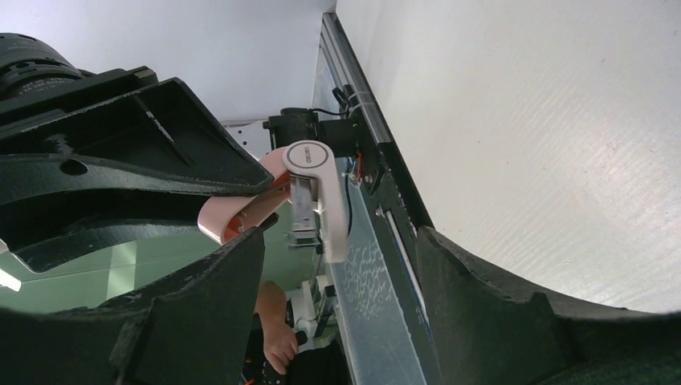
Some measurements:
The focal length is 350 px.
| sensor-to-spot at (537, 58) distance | 23 cm |
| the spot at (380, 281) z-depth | 56 cm |
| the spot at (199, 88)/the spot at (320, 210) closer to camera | the spot at (320, 210) |
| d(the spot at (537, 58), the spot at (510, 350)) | 23 cm |
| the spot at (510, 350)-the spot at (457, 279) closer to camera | the spot at (510, 350) |
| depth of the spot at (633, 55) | 18 cm |
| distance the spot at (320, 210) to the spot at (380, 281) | 43 cm |
